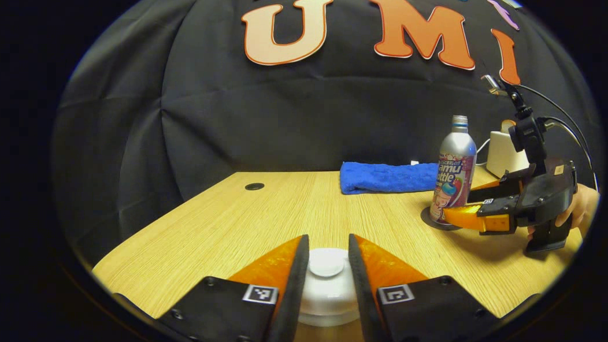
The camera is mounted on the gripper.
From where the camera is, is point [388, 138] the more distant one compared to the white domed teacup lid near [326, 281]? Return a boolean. True
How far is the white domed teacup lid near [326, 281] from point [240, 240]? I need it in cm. About 22.5cm
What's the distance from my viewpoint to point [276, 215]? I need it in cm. About 35.6cm
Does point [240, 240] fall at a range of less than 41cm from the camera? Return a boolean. True
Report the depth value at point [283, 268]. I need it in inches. About 3.9in
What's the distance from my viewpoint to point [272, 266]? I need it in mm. About 102mm
